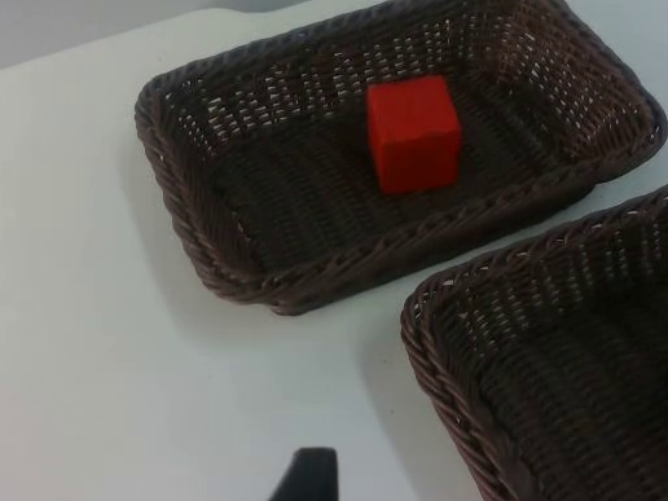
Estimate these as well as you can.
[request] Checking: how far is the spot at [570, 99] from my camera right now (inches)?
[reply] 20.9 inches.
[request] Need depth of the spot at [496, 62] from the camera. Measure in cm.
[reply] I'd estimate 57.9 centimetres.
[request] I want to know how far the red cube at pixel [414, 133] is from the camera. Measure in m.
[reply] About 0.476 metres from the camera.
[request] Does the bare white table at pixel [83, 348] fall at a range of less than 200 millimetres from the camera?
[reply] No
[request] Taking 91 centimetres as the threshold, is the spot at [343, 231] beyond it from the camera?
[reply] No
